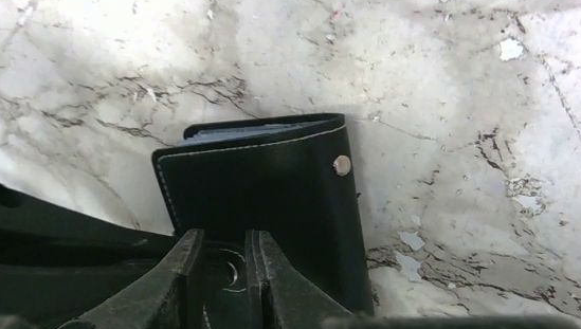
I want the one farther from the camera, the point at (423, 227) or the point at (12, 92).
Answer:
the point at (12, 92)
What is the distance between the camera and the point at (65, 167)?
Answer:
23.5 cm
I'm trying to figure out how much farther back the point at (84, 142) is than the point at (352, 311). Any idea?
Answer:
5.6 cm
